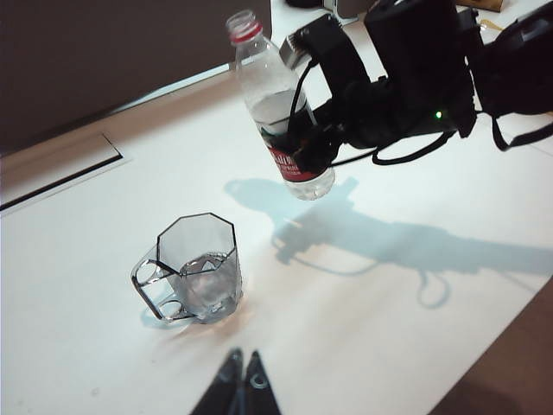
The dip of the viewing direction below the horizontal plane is 45 deg.
